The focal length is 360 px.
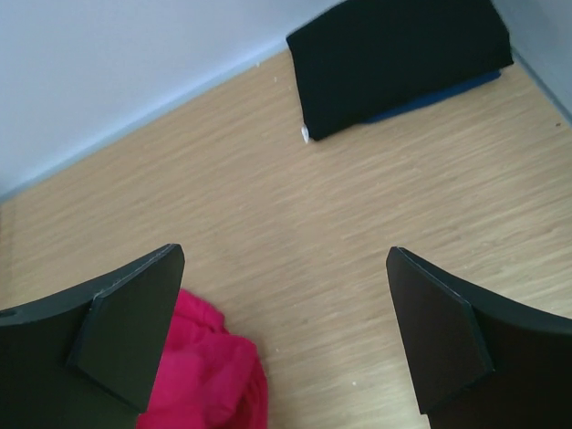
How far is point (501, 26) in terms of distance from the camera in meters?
0.410

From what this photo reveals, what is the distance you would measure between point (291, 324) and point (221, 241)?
6.46 inches

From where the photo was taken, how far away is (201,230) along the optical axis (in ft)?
1.815

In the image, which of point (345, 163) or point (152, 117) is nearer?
point (345, 163)

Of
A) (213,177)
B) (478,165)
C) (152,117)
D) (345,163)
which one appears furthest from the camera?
(152,117)

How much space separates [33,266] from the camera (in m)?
0.659

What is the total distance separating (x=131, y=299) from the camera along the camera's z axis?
0.104 m

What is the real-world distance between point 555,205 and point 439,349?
397 millimetres

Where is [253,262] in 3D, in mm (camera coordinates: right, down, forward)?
(-46, 67, 504)

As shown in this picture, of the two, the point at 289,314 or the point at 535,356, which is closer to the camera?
the point at 535,356

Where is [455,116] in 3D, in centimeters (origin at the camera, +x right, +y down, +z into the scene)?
(22.7, -13.1, 47.3)

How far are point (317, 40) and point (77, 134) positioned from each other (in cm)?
50.0

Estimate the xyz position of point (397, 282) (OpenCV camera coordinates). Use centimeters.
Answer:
(4.3, 2.6, 13.9)

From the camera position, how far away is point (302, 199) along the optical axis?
1.675ft

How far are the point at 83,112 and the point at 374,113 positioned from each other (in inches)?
21.04

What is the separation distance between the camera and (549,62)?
442mm

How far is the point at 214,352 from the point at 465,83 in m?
0.479

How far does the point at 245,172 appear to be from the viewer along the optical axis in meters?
0.561

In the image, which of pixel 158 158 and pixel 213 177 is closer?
pixel 213 177

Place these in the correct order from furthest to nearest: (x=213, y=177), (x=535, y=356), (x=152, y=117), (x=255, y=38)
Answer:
(x=152, y=117)
(x=255, y=38)
(x=213, y=177)
(x=535, y=356)

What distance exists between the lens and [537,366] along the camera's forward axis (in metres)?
0.060

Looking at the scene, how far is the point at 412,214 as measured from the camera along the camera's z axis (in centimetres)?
44.9

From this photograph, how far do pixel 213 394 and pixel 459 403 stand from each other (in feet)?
1.210
